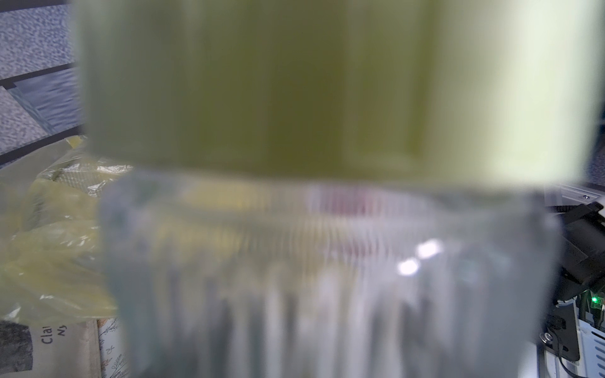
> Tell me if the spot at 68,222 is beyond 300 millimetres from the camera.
no
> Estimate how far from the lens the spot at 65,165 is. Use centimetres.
The depth is 19.8 centimetres.
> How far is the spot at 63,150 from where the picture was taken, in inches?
That's 8.3 inches.
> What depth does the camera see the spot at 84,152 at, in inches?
8.4 inches from the camera.
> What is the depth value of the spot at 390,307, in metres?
Its depth is about 0.214 metres.
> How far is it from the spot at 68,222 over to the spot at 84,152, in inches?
Close to 3.4 inches.
